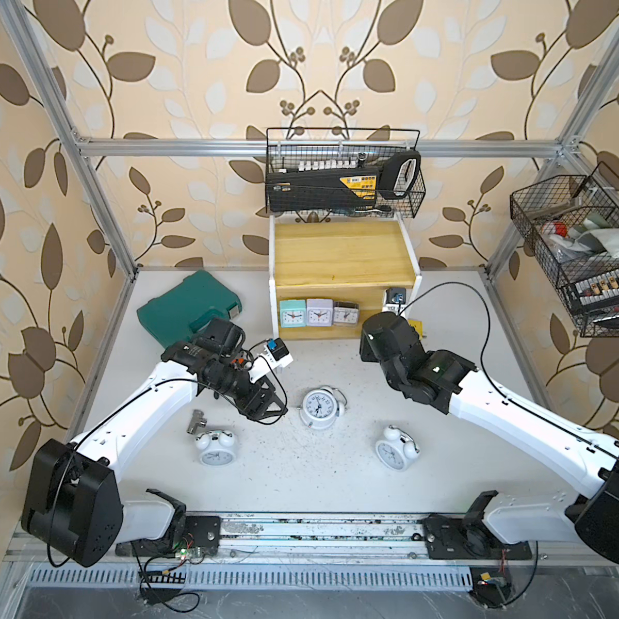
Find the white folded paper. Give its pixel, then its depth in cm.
(616, 243), 64.8 cm
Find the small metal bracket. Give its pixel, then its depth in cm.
(197, 426), 89.5 cm
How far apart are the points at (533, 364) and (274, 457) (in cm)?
77.1
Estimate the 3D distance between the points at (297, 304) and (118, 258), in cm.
67.3
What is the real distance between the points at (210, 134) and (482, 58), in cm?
61.8
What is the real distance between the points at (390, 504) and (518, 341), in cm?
63.3
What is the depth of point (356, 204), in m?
0.87
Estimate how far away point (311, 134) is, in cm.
92.6
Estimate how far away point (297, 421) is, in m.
0.91
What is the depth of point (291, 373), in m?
0.99
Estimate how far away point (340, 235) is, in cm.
83.4
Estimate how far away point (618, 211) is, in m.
0.75
